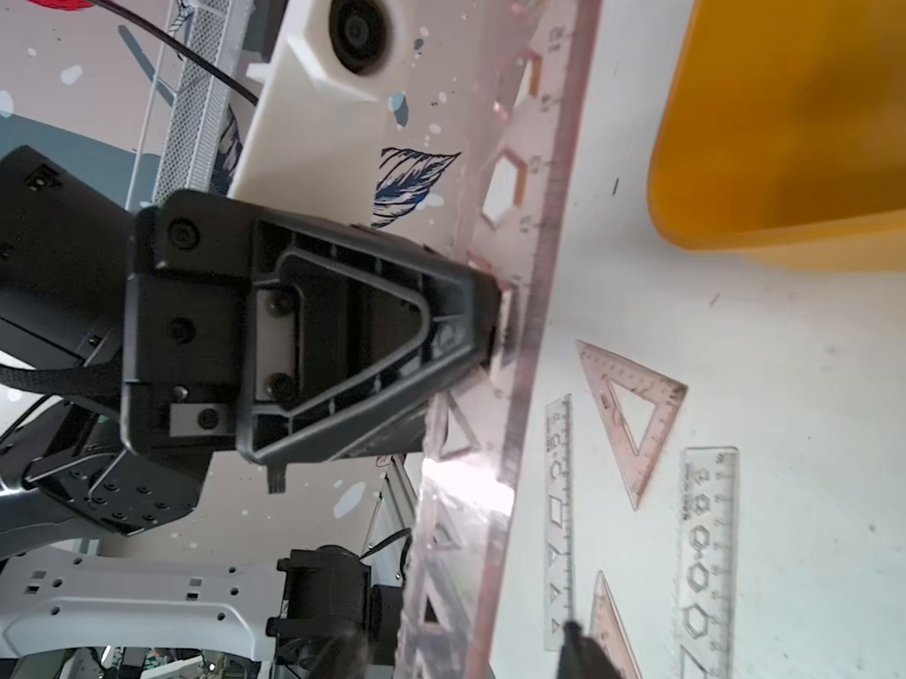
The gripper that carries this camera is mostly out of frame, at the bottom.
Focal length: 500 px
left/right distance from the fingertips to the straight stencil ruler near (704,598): The lateral move that lines the hand up with the straight stencil ruler near (704,598) is 0.11 meters to the right.
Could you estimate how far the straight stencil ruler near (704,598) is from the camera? The camera sees the straight stencil ruler near (704,598) at a depth of 0.23 meters.
